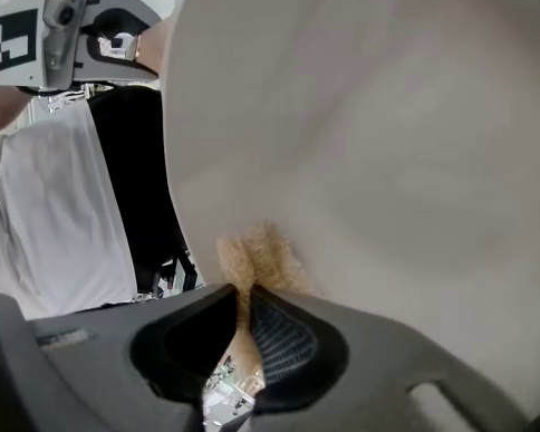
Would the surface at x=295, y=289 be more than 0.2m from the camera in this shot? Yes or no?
no
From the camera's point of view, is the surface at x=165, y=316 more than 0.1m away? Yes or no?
no
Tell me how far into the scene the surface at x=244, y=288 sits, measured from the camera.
around 0.109m
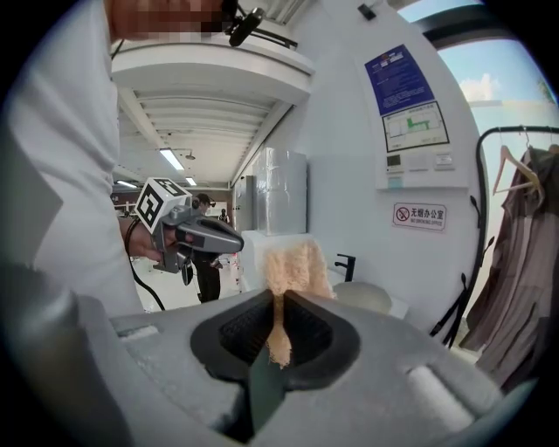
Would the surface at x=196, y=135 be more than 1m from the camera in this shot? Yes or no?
yes
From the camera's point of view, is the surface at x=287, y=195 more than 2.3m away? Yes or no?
no
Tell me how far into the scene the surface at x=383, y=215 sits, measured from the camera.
around 0.591m
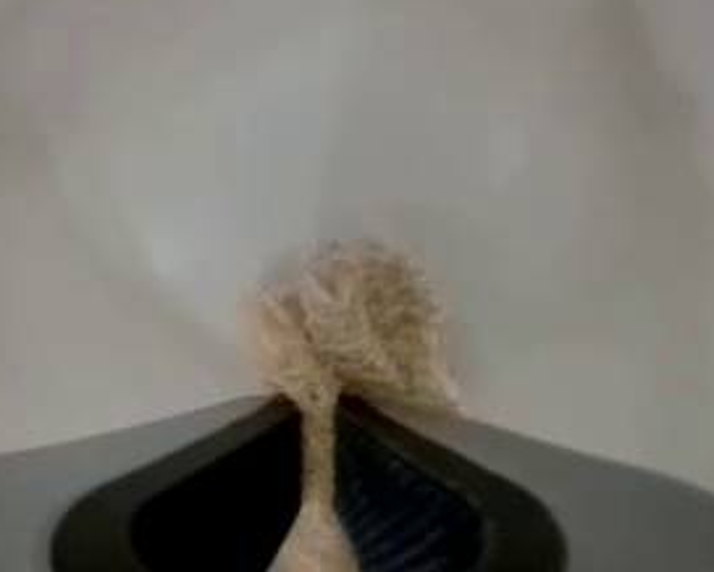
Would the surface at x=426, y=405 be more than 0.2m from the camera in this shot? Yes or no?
no
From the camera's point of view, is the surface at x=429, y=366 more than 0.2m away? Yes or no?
no
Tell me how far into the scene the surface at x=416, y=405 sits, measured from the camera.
around 0.122m
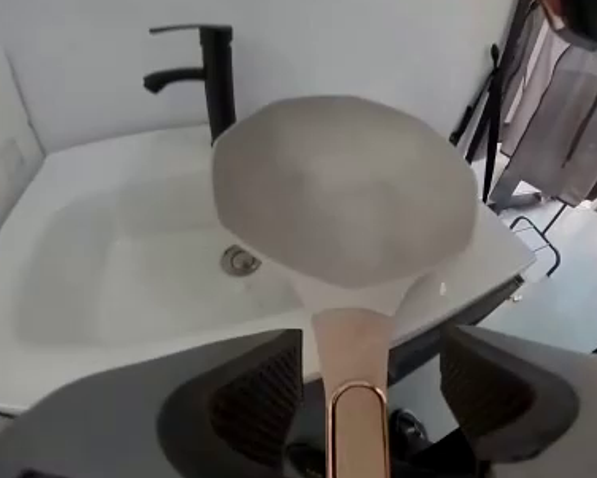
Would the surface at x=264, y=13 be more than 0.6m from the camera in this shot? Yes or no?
no
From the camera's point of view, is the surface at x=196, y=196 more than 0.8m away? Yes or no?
no
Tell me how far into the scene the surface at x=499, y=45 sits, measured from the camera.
around 0.297m
